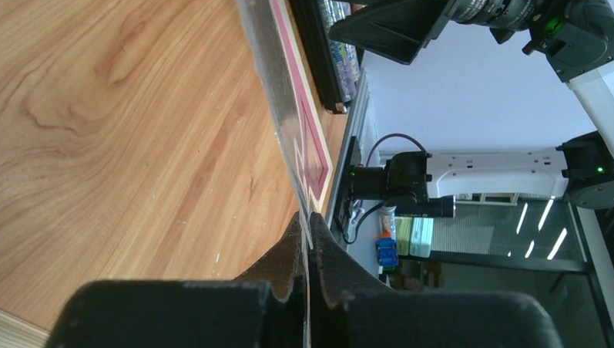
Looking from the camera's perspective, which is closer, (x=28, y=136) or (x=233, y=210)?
(x=28, y=136)

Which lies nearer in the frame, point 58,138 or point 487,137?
point 58,138

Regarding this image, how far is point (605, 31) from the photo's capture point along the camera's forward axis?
0.979 feet

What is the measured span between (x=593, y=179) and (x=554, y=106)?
39.8cm

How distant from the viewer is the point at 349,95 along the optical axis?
491mm

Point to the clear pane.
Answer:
[263, 59]

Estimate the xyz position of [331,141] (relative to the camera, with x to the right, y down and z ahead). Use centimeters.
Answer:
(4.0, -5.3, 54.5)

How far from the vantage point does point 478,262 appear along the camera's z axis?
410.5cm

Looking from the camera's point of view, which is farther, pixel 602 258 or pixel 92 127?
pixel 602 258

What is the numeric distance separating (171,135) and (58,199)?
0.080m

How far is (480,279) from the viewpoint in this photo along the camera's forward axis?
160.49 inches

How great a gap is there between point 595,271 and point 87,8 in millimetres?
4889

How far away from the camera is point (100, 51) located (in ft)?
0.565

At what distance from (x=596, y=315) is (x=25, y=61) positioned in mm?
4910

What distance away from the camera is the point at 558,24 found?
0.990ft

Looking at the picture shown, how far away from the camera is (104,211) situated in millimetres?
174

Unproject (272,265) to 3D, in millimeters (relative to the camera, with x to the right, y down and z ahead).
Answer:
(-9, 24, 85)

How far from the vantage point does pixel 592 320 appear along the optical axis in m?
3.482
